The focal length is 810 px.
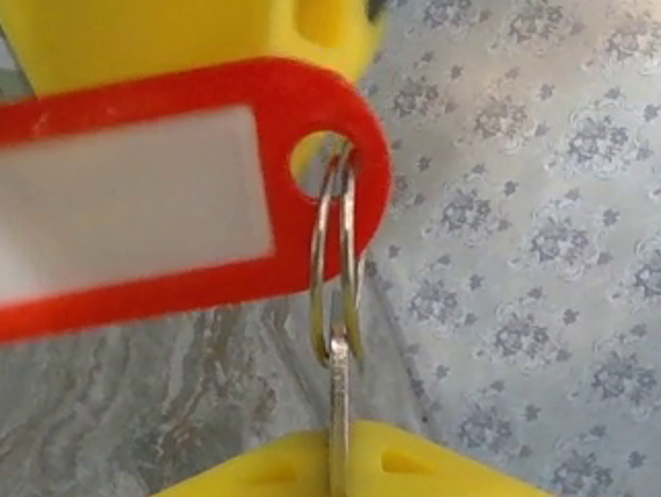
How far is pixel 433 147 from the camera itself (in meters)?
0.730

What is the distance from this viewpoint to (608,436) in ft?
2.114

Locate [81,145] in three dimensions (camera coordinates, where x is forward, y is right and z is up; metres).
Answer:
(0.075, -0.024, 0.010)

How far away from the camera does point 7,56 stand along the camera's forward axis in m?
0.507

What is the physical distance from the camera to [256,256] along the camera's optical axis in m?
0.080

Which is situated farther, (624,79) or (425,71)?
(425,71)

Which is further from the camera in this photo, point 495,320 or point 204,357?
point 495,320

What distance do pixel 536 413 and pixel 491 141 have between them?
9.07 inches

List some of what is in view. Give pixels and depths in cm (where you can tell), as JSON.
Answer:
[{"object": "keyring", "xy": [334, 256]}, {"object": "red key tag", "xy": [118, 194], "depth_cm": 7.7}]

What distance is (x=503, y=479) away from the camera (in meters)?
0.078

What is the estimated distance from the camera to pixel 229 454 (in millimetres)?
524

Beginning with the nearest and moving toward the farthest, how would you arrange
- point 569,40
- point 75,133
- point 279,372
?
1. point 75,133
2. point 279,372
3. point 569,40

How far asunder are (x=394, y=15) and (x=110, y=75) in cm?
70.2

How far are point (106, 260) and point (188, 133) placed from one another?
0.015 metres

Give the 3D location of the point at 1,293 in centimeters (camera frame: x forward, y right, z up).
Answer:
(7.7, -3.1, -0.4)

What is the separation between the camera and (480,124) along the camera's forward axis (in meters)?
0.702

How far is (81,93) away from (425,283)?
2.205 ft

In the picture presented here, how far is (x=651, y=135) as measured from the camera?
619 mm
